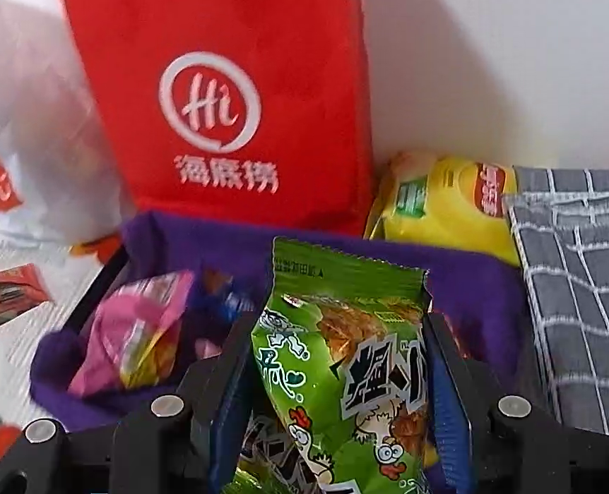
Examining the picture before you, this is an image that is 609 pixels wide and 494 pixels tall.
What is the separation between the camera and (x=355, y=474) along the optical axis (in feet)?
0.298

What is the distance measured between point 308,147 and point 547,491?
28.7cm

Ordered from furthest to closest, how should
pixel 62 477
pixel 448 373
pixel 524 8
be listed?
pixel 524 8, pixel 448 373, pixel 62 477

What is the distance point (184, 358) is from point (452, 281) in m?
0.215

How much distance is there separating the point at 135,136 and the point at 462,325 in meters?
0.313

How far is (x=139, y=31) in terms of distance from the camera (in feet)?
0.901

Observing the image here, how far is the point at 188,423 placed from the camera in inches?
3.08

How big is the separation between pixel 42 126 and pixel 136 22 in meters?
0.157

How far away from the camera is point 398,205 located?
0.368 meters

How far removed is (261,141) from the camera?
321 millimetres

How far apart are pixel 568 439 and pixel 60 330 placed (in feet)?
1.150

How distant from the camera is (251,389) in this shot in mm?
100

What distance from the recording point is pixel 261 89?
288 mm

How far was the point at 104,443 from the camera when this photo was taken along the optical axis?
75mm

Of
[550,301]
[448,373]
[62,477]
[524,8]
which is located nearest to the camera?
[62,477]

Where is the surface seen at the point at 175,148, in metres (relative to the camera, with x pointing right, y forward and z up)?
(-0.110, 0.352, 0.082)

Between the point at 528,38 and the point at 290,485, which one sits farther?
the point at 528,38

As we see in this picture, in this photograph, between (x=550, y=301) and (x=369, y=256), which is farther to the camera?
(x=369, y=256)

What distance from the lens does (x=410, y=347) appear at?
0.101 meters

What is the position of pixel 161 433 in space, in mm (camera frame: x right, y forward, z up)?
(-27, 73, -35)

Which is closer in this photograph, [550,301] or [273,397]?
[273,397]

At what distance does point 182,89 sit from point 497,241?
28.5cm

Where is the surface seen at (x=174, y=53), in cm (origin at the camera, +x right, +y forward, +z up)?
(-9.7, 28.3, 13.8)
